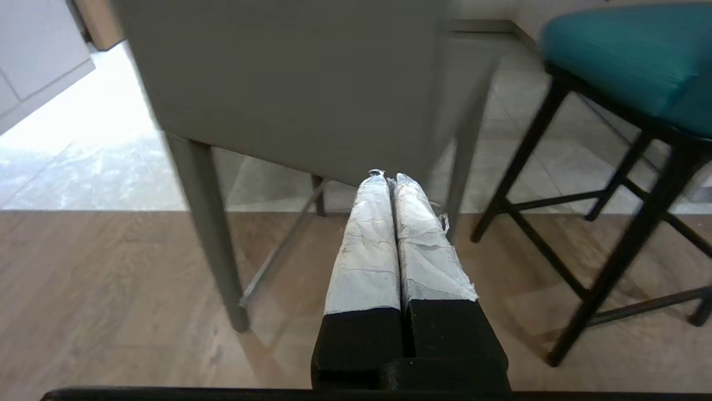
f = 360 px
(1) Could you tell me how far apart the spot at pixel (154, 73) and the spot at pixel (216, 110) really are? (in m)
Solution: 0.086m
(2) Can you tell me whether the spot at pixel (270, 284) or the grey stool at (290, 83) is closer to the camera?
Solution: The grey stool at (290, 83)
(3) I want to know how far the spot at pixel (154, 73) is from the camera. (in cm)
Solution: 41.2cm
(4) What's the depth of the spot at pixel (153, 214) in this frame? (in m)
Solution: 1.109m
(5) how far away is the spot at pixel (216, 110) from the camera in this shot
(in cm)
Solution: 41.0cm
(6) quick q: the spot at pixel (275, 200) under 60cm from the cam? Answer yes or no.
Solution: No
